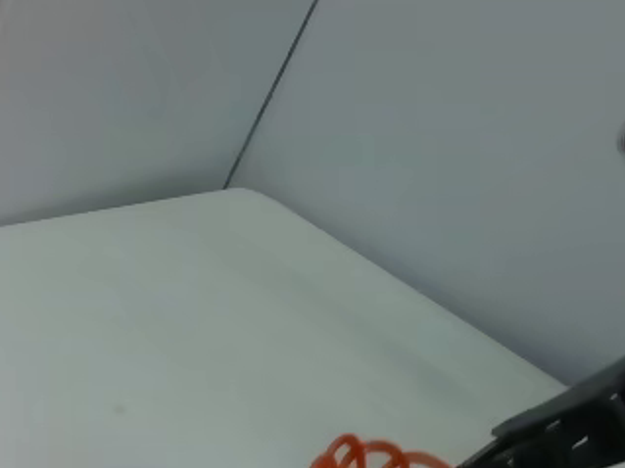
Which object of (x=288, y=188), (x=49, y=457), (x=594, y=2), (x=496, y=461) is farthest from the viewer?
(x=288, y=188)

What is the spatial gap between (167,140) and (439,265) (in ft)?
0.757

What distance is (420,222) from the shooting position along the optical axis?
0.903m

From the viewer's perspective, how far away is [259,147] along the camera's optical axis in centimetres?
94.6

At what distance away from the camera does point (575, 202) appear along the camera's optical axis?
85.4 cm

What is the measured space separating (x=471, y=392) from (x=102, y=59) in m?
0.312

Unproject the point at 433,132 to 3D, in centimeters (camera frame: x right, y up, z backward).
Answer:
(8.8, 7.4, -88.8)

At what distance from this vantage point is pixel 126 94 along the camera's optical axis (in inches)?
28.52

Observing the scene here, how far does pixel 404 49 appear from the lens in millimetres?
887

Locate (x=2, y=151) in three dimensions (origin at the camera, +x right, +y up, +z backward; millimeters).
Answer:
(-165, 44, -634)

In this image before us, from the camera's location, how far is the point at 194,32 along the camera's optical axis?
0.759 meters

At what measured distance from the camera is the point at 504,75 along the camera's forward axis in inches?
33.90

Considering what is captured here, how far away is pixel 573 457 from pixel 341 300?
39.9cm

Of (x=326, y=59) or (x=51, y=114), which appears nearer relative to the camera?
(x=51, y=114)

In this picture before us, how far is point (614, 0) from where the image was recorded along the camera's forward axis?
2.699ft

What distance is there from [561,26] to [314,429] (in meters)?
0.365

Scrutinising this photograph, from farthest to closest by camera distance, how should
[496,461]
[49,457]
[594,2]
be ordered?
[594,2], [49,457], [496,461]

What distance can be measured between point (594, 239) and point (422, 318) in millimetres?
129

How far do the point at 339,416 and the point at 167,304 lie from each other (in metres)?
0.117

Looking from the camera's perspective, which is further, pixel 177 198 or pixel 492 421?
pixel 177 198

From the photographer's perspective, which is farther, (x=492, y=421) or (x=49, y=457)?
(x=492, y=421)

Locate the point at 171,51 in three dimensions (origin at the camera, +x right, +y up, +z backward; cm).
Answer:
(-8.8, 11.3, -74.7)

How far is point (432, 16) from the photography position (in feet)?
2.873
